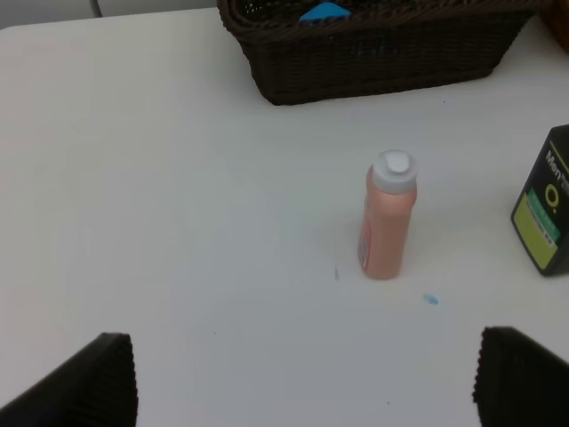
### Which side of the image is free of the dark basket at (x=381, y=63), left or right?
left

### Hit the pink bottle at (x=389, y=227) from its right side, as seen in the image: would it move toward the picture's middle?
yes

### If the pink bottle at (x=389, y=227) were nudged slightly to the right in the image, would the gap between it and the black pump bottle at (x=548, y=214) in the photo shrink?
yes

